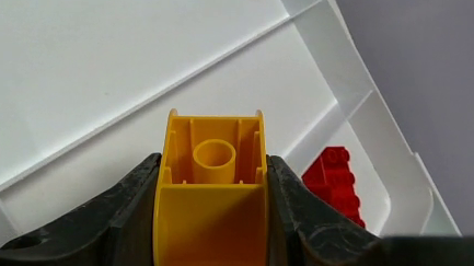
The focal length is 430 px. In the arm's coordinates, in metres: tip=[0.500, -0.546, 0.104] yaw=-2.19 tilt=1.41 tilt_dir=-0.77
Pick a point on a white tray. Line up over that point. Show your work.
White tray: at (44, 57)
Where the gripper would land: (216, 165)
Offset right in the picture ≈ -0.045 m
Offset up in the picture ≈ 0.060 m
Picture right, in the arm's axes = (cos(yaw), sin(yaw)) = (cos(-2.19), sin(-2.19)) = (-0.580, -0.814)
Picture up, in the arm's axes = (-sin(yaw), cos(yaw)) = (0.814, -0.580)
Move = offset right × picture right + offset up × picture up = -0.045 × (-0.580, -0.814) + 0.060 × (0.814, -0.580) = (0.075, 0.002) m
Target = tip + move = (0.500, -0.546) + (0.075, 0.002) = (0.575, -0.544) m
Length of the move = √(0.075² + 0.002²) = 0.075 m
Lined up before moving (within 0.02 m)? 0.075 ≥ 0.02, so no
